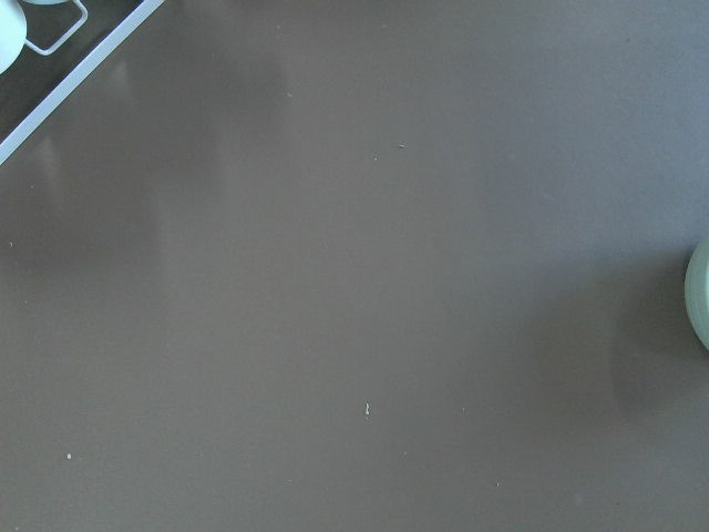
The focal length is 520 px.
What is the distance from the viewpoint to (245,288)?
367 millimetres

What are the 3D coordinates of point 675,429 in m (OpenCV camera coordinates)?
(0.235, 0.118, 0.376)

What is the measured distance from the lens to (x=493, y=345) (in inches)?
14.70

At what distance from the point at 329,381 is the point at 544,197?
0.208m

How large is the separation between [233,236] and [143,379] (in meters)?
0.117

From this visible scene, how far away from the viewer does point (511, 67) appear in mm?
389

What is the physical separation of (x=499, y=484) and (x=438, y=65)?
0.309 m

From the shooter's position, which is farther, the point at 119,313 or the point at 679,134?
the point at 679,134

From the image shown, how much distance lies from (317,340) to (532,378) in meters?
0.158

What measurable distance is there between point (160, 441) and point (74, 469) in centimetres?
6.0

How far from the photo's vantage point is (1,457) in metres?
0.349

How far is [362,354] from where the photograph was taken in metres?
0.368

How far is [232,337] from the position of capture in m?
0.364

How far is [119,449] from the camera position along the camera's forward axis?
0.354 m

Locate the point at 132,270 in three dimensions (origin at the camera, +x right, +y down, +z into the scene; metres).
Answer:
(-0.157, 0.001, 0.363)

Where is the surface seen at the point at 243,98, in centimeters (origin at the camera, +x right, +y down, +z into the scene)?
(-8.2, -12.5, 37.6)

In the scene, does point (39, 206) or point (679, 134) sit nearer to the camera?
point (39, 206)

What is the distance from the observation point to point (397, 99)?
0.383 metres

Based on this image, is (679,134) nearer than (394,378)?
No

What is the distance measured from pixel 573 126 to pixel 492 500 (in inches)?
11.04

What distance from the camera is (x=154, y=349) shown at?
360 millimetres
